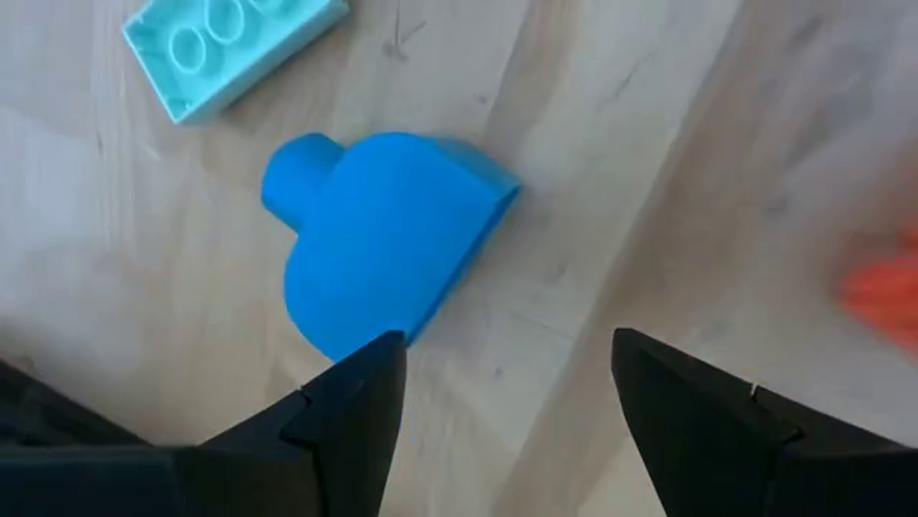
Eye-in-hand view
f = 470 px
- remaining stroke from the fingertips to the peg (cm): 2.1
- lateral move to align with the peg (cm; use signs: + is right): -3.2
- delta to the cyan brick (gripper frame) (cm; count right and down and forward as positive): [-8.4, -6.8, +6.3]
